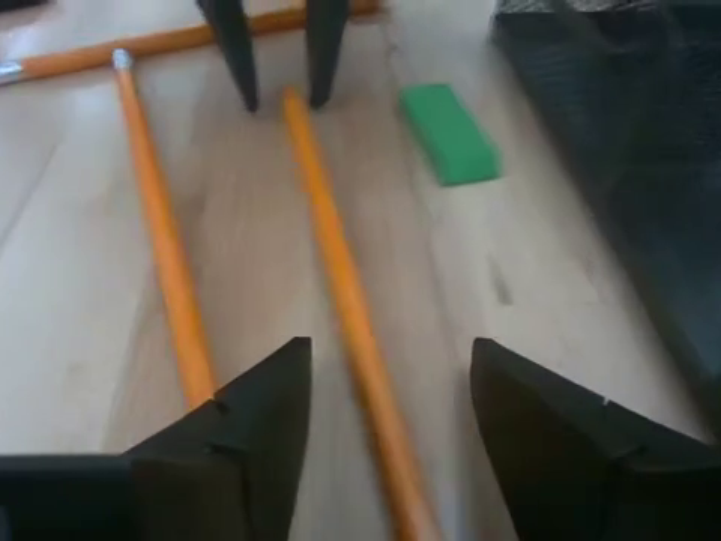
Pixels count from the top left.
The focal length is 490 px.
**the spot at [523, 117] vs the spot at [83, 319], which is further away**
the spot at [523, 117]

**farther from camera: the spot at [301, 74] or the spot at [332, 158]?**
the spot at [301, 74]

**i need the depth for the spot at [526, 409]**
roughly 0.081 metres

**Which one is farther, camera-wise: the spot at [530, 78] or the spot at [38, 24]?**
the spot at [38, 24]

